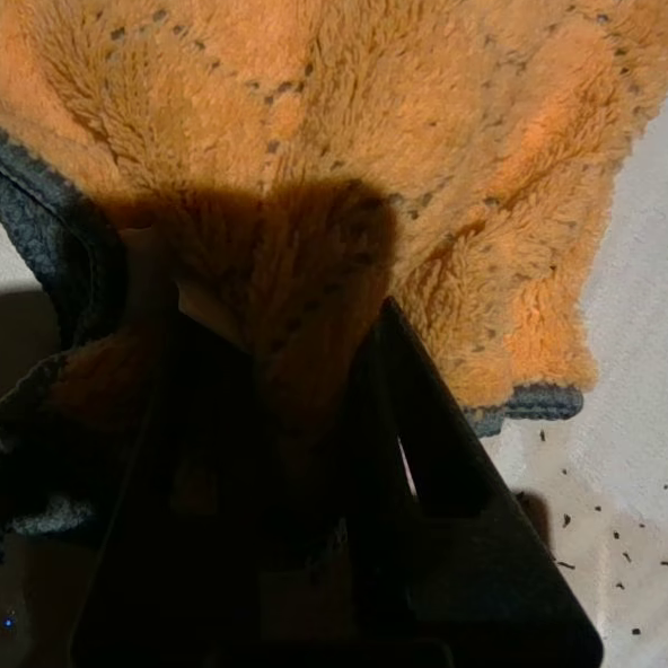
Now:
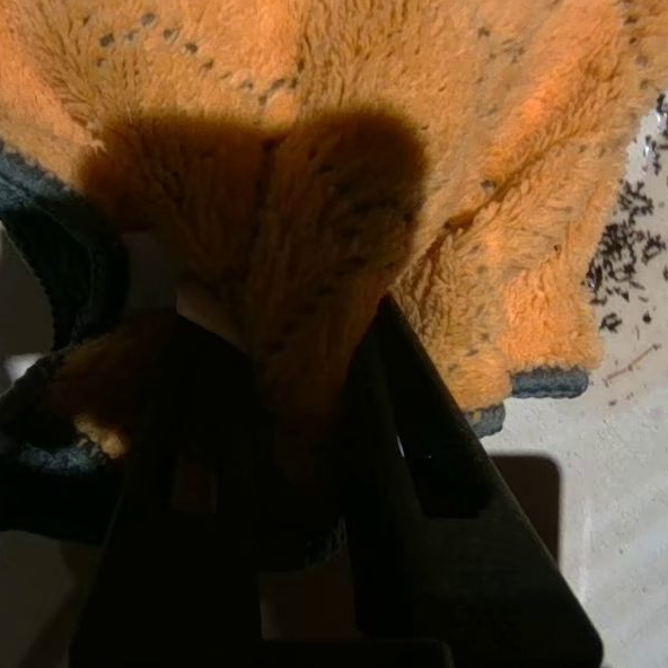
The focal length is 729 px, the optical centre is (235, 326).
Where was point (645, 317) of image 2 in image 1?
hidden
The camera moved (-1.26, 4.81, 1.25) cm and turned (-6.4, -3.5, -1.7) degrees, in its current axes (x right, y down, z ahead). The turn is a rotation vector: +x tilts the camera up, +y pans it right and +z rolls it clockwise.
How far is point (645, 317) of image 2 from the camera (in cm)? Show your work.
Same point in image 1: hidden, so can't triangulate
Depth ≈ 12.6 cm
